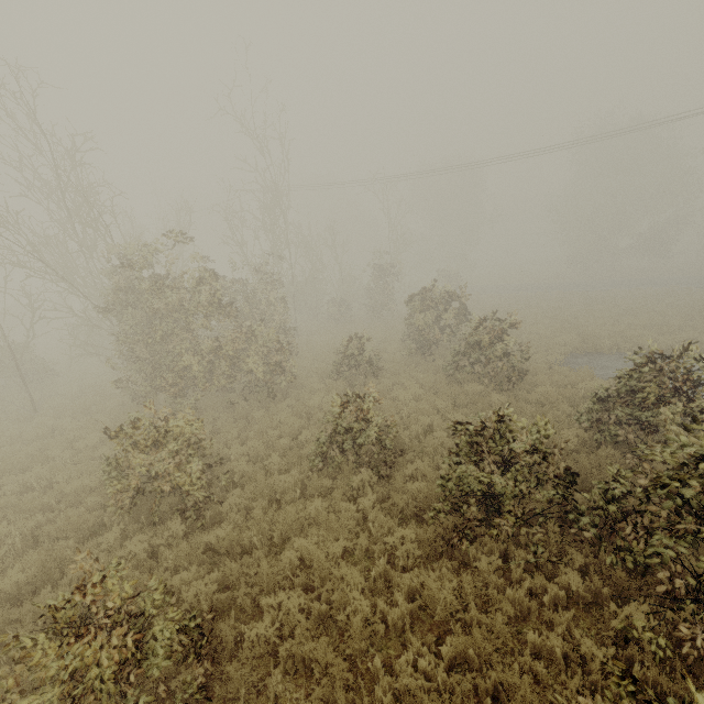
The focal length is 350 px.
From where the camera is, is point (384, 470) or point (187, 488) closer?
point (187, 488)

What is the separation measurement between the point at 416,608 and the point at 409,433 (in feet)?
17.1

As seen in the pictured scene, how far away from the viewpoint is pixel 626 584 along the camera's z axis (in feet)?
16.8

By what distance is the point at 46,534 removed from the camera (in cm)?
762

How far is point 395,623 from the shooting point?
17.1 ft

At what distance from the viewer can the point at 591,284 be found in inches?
1332

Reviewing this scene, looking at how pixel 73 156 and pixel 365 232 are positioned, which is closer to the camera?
pixel 73 156

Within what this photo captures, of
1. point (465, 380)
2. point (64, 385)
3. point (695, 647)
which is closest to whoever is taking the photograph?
point (695, 647)

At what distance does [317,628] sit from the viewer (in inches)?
213

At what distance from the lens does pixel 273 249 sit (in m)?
21.3

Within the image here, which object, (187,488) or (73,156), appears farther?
(73,156)

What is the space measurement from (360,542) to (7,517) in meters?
8.45

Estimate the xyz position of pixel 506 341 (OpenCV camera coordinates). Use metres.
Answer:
(5.42, -0.37, 12.34)

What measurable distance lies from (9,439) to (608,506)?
1735 centimetres

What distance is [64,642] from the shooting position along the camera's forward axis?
3.68 metres

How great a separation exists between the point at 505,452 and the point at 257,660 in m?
4.88

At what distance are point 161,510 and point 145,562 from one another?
54.2 inches

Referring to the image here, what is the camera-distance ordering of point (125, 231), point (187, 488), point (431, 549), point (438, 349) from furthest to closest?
point (125, 231)
point (438, 349)
point (187, 488)
point (431, 549)

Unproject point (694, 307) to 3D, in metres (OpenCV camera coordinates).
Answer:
(21.00, -2.73, 21.58)

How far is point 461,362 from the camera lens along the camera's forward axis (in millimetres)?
13297
